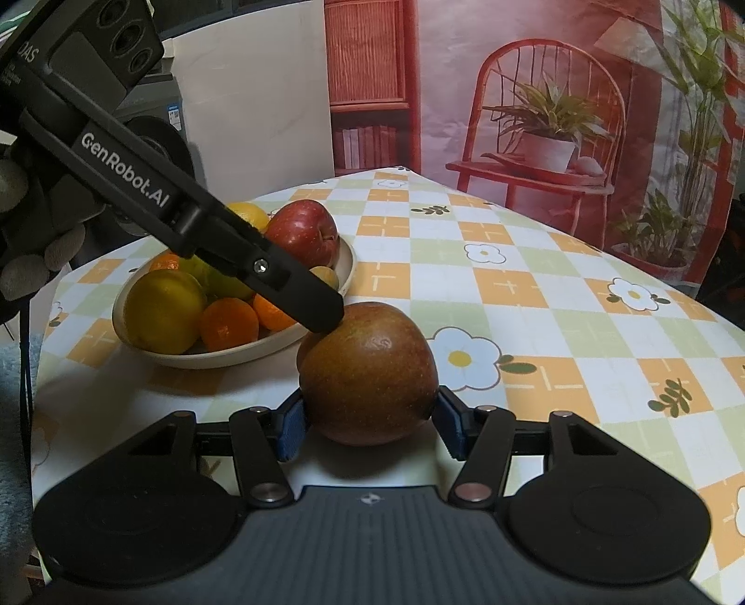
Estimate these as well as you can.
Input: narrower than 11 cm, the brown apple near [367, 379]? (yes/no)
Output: yes
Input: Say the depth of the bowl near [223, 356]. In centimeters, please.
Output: 17.0 cm
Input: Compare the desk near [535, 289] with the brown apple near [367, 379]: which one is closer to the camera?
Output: the brown apple
